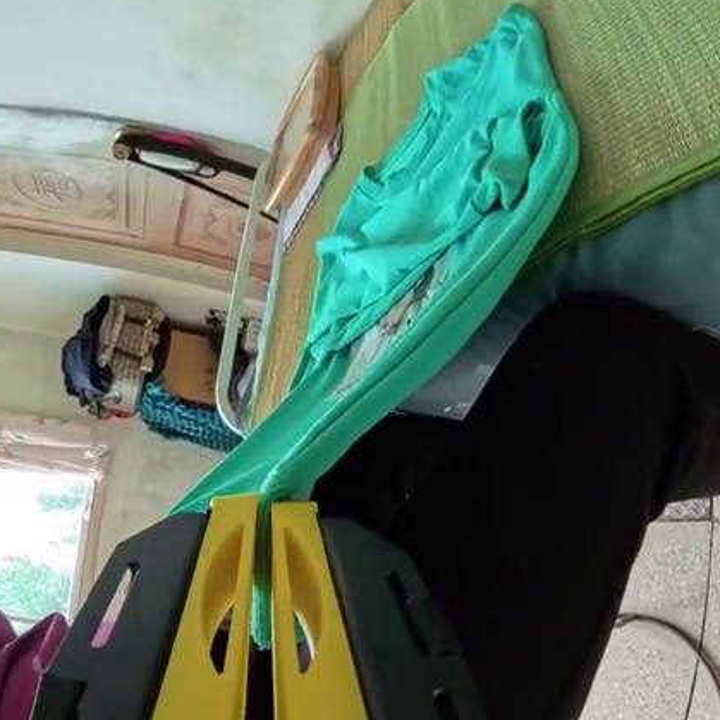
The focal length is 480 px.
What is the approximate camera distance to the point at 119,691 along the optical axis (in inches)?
2.08

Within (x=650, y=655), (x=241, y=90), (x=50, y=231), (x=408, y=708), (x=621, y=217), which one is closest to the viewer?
(x=408, y=708)

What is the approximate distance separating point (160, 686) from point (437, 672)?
0.147 ft

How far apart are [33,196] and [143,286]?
696mm

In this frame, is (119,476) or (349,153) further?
(119,476)

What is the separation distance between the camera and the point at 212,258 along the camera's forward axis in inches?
84.89

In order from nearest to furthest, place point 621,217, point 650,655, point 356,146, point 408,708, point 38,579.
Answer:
point 408,708 < point 621,217 < point 650,655 < point 356,146 < point 38,579

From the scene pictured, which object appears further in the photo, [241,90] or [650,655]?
[241,90]

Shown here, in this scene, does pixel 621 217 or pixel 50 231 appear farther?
pixel 50 231

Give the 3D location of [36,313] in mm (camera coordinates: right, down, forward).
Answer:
(-1814, -379, 2414)

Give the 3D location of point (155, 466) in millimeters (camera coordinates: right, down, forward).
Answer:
(-1240, 608, 2696)

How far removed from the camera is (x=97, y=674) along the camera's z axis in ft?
0.18

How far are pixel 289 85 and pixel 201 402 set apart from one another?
1.64 m

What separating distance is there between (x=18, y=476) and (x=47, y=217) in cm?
165.7

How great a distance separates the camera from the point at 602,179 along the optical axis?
0.33 meters

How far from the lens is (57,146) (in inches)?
55.43

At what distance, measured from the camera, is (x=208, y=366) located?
2.47 meters

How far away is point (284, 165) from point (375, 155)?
0.48 m

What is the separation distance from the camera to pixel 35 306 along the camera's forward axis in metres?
2.35

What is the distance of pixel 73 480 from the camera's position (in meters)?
2.51

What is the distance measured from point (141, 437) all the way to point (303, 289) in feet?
7.12

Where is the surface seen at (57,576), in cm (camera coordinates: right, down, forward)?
(-187.9, 126.3, 236.6)

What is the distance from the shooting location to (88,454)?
248.2 cm
